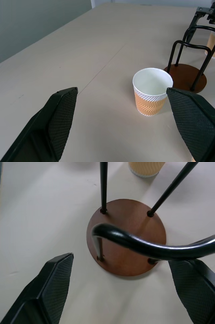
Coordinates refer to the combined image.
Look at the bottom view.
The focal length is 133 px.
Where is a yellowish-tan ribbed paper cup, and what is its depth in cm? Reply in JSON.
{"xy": [147, 169], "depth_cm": 19.6}
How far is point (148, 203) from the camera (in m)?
0.202
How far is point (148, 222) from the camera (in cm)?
18.8
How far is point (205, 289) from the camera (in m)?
0.062
